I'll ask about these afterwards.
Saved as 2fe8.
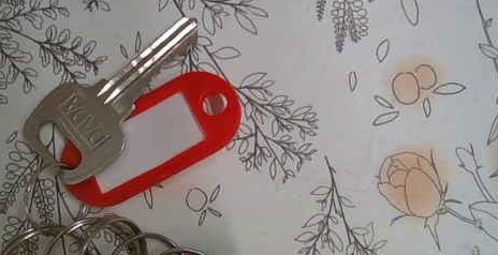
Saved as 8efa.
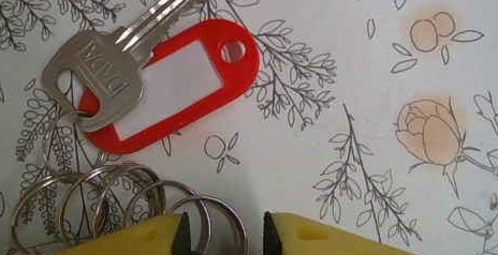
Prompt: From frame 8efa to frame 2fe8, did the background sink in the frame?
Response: Yes

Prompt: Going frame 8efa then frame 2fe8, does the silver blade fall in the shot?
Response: Yes

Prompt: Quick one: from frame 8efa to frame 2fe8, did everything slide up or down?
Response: Down

